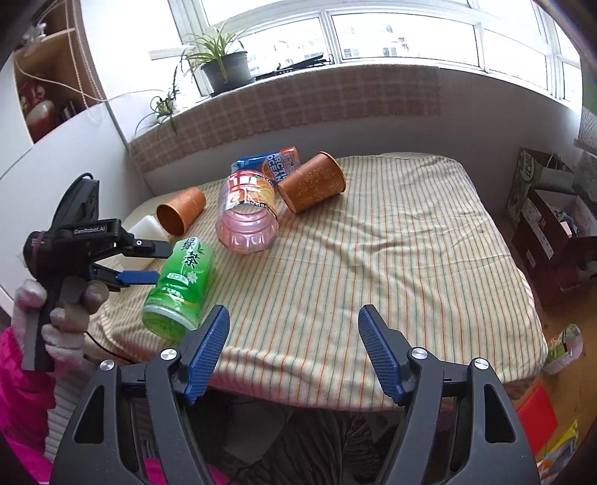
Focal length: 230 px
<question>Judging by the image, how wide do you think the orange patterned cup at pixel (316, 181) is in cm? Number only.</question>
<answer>5.8</answer>
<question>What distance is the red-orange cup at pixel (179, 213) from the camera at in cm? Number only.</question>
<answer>34.8</answer>
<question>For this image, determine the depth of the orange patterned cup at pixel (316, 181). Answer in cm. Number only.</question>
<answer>30.7</answer>
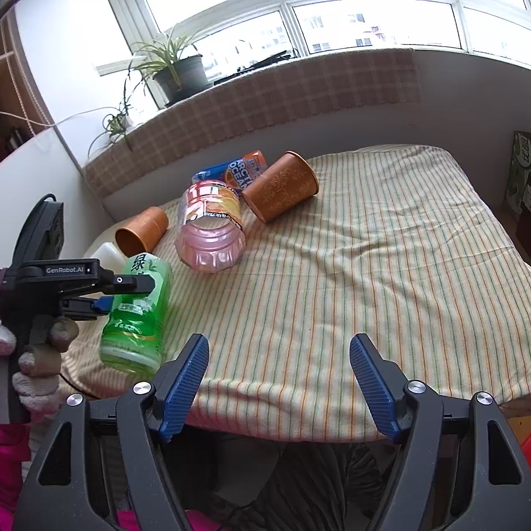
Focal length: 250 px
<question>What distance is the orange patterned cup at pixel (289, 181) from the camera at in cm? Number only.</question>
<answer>29.5</answer>
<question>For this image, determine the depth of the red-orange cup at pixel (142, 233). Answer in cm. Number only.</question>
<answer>34.7</answer>
